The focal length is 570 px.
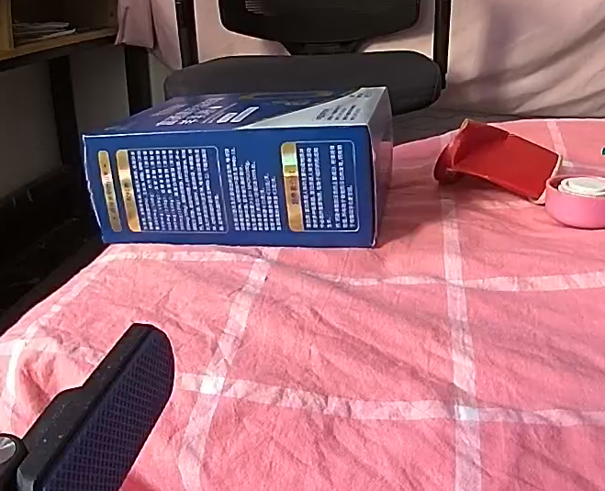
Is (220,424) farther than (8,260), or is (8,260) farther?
(8,260)

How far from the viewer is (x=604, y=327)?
0.805ft

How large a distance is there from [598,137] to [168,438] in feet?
1.503

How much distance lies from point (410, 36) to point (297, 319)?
1.170 meters

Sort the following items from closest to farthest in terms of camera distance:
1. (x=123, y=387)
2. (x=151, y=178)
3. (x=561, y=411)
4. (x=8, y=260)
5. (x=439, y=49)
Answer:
(x=123, y=387) → (x=561, y=411) → (x=151, y=178) → (x=439, y=49) → (x=8, y=260)

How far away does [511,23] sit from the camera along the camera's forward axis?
3.941 ft

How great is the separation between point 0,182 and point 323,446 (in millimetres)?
1534

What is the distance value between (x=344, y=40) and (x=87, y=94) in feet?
2.773

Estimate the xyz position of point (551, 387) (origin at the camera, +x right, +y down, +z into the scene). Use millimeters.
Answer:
(103, 63, 219)

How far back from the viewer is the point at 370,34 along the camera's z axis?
1.227 m

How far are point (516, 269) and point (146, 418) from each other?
0.248 metres

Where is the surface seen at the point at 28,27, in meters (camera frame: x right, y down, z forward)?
(-0.629, -0.451, 1.083)

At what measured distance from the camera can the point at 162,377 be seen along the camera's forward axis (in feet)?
0.373

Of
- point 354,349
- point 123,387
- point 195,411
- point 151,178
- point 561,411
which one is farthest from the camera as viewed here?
point 151,178

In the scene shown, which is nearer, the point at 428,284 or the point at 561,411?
the point at 561,411

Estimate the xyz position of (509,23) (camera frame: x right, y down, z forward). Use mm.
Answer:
(484, -527, 1203)

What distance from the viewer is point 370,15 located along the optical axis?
1189mm

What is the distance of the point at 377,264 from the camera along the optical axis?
32.2 centimetres

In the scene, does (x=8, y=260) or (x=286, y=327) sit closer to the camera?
(x=286, y=327)

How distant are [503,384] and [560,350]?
37 millimetres

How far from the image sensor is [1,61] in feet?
3.104

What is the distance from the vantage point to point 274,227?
344 millimetres

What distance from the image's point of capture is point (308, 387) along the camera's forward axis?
0.236 m
